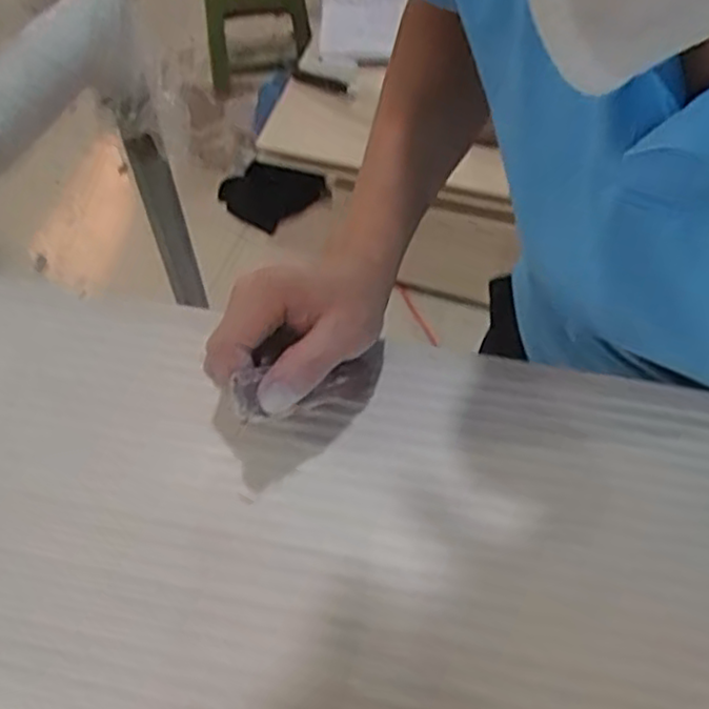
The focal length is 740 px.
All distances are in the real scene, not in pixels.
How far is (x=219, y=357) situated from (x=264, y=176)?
1548mm

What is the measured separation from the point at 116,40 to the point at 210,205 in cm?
116.1

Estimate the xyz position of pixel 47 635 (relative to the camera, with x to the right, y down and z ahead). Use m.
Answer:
(-0.159, 0.146, 0.387)

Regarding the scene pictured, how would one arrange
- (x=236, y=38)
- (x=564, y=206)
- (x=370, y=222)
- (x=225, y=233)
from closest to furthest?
(x=564, y=206)
(x=370, y=222)
(x=225, y=233)
(x=236, y=38)

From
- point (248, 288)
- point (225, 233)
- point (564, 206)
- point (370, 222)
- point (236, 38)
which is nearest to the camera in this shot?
point (564, 206)

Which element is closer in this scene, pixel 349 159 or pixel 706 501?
pixel 706 501

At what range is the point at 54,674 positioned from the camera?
377mm

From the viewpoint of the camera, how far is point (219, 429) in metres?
0.459

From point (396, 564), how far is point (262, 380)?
4.95 inches

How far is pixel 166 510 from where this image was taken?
16.81 inches

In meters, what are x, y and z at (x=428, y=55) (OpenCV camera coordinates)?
(0.050, -0.203, 0.504)

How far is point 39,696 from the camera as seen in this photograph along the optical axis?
0.369 metres

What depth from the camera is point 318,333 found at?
0.409 metres

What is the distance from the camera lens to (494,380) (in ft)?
1.537

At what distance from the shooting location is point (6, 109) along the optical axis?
71.3cm

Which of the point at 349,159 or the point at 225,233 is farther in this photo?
the point at 225,233

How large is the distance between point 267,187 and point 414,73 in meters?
1.400

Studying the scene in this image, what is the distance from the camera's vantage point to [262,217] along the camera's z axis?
184.5 centimetres

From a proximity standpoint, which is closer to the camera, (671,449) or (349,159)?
(671,449)

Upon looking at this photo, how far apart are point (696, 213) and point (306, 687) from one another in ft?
0.941

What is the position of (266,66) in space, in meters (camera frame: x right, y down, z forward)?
(-0.251, -0.821, 2.126)

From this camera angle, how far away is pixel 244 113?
6.681 ft

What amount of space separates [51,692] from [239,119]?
1844 millimetres
